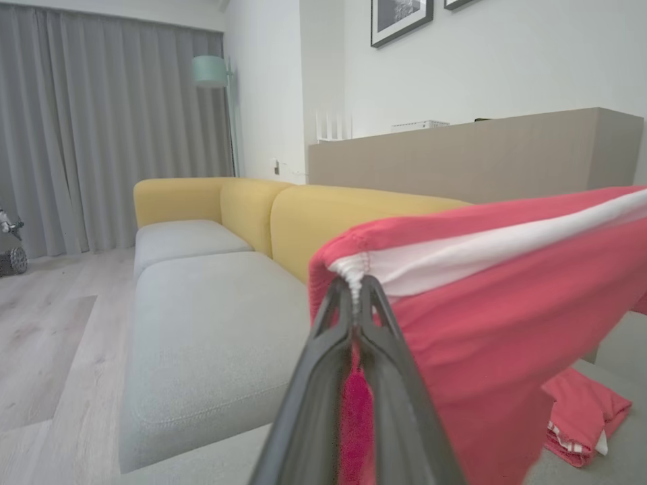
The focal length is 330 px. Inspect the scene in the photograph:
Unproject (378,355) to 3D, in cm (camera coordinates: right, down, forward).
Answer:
(1.2, 2.5, 7.2)

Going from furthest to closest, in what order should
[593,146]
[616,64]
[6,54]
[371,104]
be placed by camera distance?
[6,54] → [371,104] → [616,64] → [593,146]

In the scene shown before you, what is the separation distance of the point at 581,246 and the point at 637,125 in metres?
0.90

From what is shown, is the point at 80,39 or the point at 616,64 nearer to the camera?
the point at 616,64

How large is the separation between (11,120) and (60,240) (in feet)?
3.44

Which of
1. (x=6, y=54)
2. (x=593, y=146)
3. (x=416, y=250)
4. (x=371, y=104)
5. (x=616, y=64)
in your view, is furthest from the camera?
(x=6, y=54)

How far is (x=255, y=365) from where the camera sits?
697 mm

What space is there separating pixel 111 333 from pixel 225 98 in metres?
2.77

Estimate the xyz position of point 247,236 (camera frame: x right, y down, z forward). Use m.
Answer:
(-0.456, -0.034, 2.054)

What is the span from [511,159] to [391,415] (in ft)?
3.06

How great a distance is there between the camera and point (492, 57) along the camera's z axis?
1.10 metres

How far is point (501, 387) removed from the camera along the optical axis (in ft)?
0.41

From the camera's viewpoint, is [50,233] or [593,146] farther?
[50,233]

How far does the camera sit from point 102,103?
10.242 ft

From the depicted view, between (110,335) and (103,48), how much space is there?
2776 mm

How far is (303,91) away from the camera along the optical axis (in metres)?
1.90

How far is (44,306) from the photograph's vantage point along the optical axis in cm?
197.0

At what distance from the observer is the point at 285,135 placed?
2.22 meters

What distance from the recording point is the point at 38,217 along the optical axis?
3.04m

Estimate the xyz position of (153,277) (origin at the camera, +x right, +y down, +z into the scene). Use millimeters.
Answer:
(-648, 136, 1306)

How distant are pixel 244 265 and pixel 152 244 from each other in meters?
0.81

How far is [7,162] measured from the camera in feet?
9.42

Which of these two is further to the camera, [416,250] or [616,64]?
[616,64]
